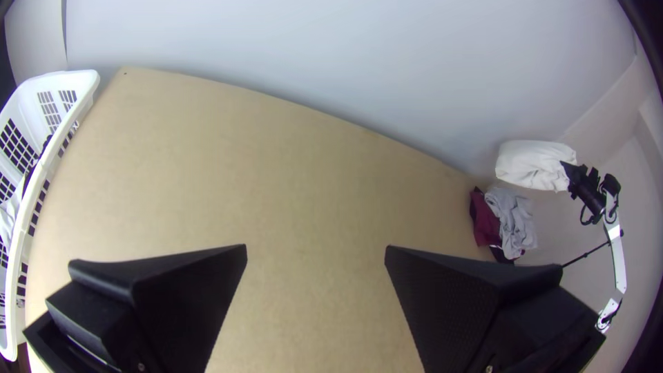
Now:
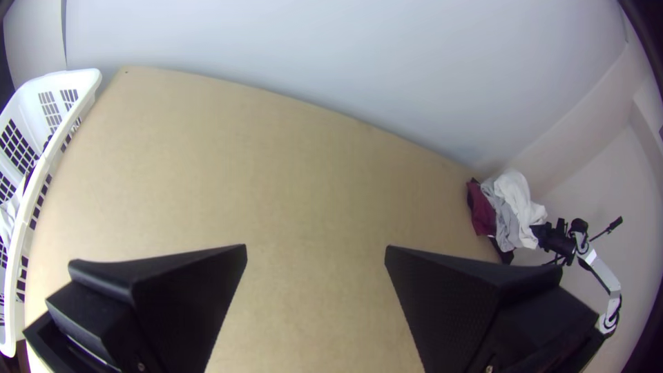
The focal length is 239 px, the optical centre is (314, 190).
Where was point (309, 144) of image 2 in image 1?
[310, 152]
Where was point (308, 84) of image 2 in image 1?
[310, 87]
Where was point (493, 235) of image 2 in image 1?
[496, 245]
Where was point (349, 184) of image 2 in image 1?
[350, 193]
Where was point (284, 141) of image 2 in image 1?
[284, 148]
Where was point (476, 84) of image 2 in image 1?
[482, 91]
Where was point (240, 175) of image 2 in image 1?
[238, 184]
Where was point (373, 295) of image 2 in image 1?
[371, 308]
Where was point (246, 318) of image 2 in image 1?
[243, 330]
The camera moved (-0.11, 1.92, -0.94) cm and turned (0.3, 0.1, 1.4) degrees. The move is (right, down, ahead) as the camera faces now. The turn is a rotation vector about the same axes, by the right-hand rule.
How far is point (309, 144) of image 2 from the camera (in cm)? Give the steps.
In image 1: (310, 152)
Lens distortion: small
Corrected for the turn = (310, 152) rotated by (-0.3, -0.1, -1.4) degrees = (309, 153)
Shift in y = 153 - 144 = 9 px, too small to triangulate
Depth by eye ≈ 45.6 cm
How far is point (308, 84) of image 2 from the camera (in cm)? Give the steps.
In image 1: (310, 87)
Lens distortion: too large to triangulate
Depth by eye ≈ 58.9 cm
